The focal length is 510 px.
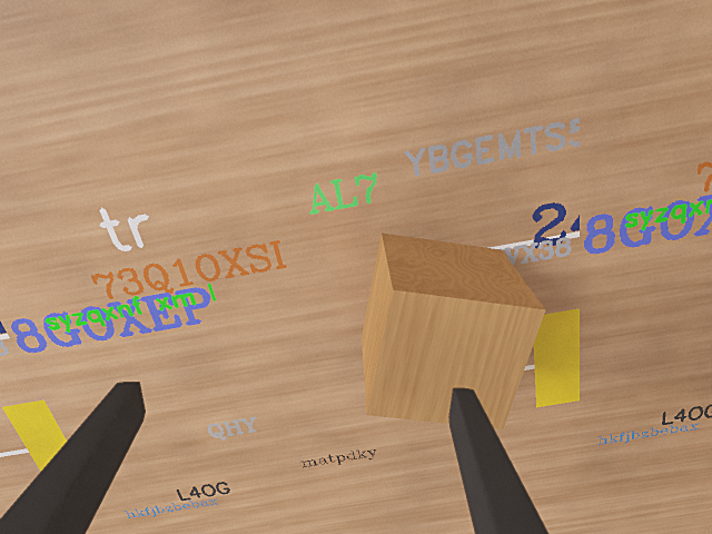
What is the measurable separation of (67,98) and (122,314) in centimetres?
9.8

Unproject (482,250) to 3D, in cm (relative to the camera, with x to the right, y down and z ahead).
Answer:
(5.7, -0.7, 22.9)

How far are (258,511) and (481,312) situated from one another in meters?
0.201

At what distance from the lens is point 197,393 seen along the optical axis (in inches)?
10.36

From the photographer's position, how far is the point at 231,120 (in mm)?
207

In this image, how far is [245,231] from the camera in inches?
8.94

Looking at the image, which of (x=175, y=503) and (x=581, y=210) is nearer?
(x=581, y=210)

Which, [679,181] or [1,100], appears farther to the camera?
[679,181]

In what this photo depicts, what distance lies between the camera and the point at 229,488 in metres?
0.292

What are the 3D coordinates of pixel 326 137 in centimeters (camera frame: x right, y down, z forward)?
(-1.2, -5.4, 21.1)

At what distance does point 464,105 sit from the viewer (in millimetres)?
207

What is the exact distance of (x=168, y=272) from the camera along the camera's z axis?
234 millimetres

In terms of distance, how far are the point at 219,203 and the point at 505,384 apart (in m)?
0.140

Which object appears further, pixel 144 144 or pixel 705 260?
pixel 705 260

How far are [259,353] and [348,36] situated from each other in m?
0.151

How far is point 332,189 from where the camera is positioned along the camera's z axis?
220 millimetres

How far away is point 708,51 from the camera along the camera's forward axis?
201 mm

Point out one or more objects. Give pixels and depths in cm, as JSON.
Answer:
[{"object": "block", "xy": [445, 329], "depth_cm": 18.6}]
